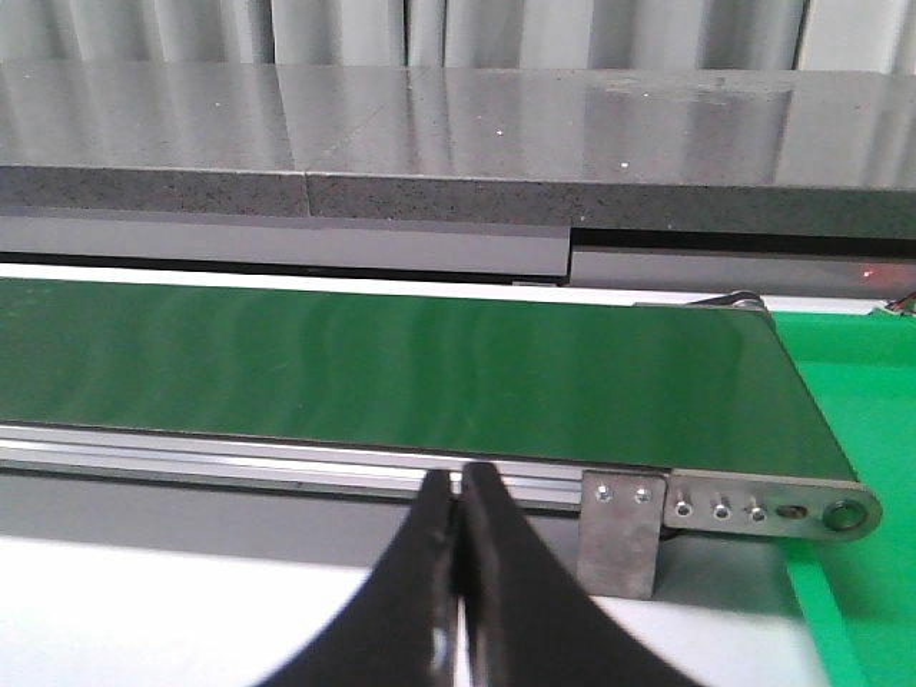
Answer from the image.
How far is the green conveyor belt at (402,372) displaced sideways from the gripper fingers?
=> Maybe 0.031m left.
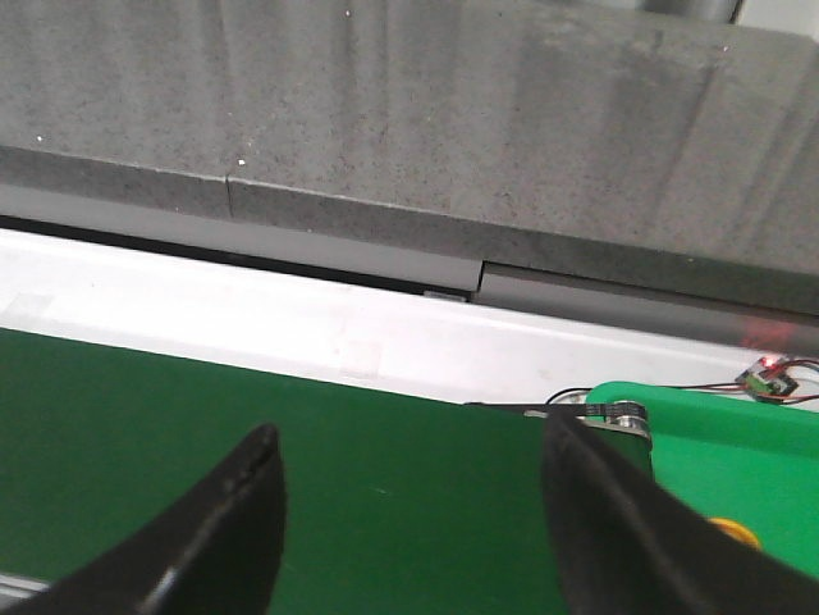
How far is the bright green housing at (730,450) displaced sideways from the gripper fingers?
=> Maybe 0.235m right.
